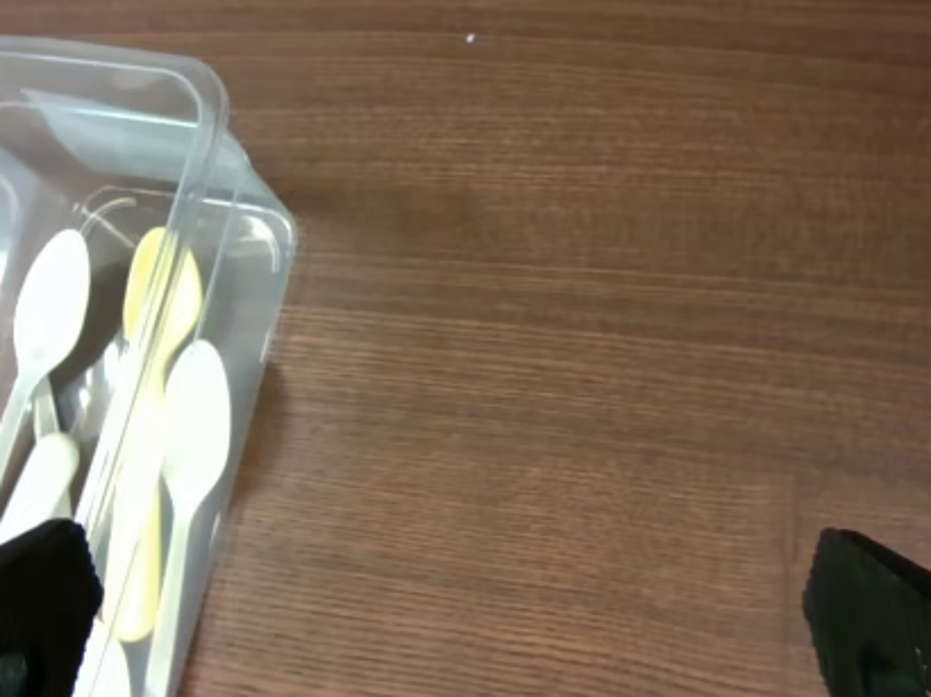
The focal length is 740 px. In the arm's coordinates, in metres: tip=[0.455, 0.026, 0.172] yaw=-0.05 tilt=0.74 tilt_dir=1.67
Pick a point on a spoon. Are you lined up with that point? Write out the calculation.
Spoon: at (60, 273)
Going straight down, the gripper lands at: (518, 532)
Gap right in the picture ~ -0.187 m
Gap up in the picture ~ 0.101 m
Picture right, in the arm's axes = (cos(yaw), sin(yaw)) = (cos(-0.05), sin(-0.05)) = (0.999, -0.050)
Picture up, in the arm's axes = (-sin(yaw), cos(yaw)) = (0.050, 0.999)
Move = gap right * picture right + gap up * picture up = -0.187 * (0.999, -0.050) + 0.101 * (0.050, 0.999) = (-0.182, 0.110) m
Goal = tip + move = (0.455, 0.026) + (-0.182, 0.110) = (0.273, 0.136) m
Distance to move = sqrt((-0.182)**2 + 0.110**2) = 0.213 m
Lined up (within 0.02 m)? 0.213 >= 0.02, so no
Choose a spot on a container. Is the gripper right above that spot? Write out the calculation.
Container: at (19, 141)
Going straight down, the gripper lands at: (518, 532)
Gap right in the picture ~ -0.198 m
Gap up in the picture ~ 0.150 m
Picture right, in the arm's axes = (cos(yaw), sin(yaw)) = (cos(-0.05), sin(-0.05)) = (0.999, -0.050)
Picture up, in the arm's axes = (-sin(yaw), cos(yaw)) = (0.050, 0.999)
Move = gap right * picture right + gap up * picture up = -0.198 * (0.999, -0.050) + 0.150 * (0.050, 0.999) = (-0.190, 0.160) m
Goal = tip + move = (0.455, 0.026) + (-0.190, 0.160) = (0.265, 0.186) m
Distance to move = sqrt((-0.190)**2 + 0.160**2) = 0.248 m
Lined up (within 0.02 m)? 0.248 >= 0.02, so no
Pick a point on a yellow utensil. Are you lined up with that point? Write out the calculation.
Yellow utensil: at (135, 539)
Going straight down, the gripper lands at: (518, 532)
Gap right in the picture ~ -0.143 m
Gap up in the picture ~ -0.004 m
Picture right, in the arm's axes = (cos(yaw), sin(yaw)) = (cos(-0.05), sin(-0.05)) = (0.999, -0.050)
Picture up, in the arm's axes = (-sin(yaw), cos(yaw)) = (0.050, 0.999)
Move = gap right * picture right + gap up * picture up = -0.143 * (0.999, -0.050) + (-0.004) * (0.050, 0.999) = (-0.143, 0.003) m
Goal = tip + move = (0.455, 0.026) + (-0.143, 0.003) = (0.312, 0.029) m
Distance to move = sqrt((-0.143)**2 + 0.003**2) = 0.143 m
Lined up (within 0.02 m)? 0.143 >= 0.02, so no
